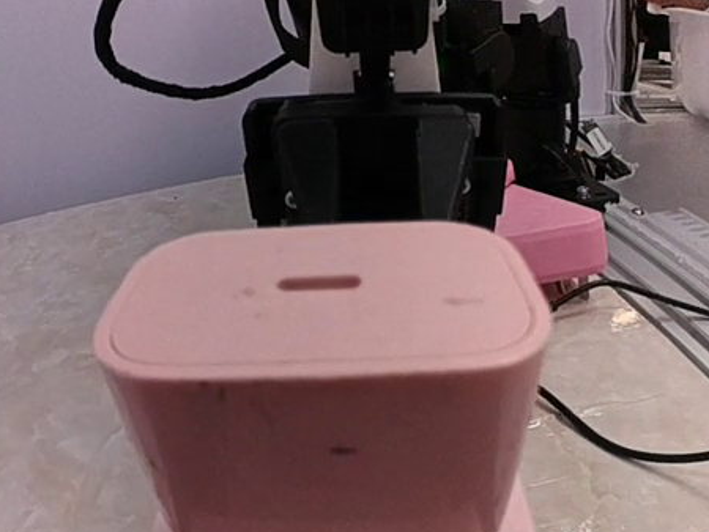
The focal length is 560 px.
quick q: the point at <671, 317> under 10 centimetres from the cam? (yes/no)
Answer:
No
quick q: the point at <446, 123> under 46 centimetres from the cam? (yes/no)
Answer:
Yes
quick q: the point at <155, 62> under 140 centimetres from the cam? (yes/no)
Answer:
Yes
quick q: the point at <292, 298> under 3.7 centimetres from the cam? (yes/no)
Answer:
No
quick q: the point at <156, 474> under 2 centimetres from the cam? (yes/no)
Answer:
No
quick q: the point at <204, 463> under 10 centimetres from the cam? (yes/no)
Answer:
Yes
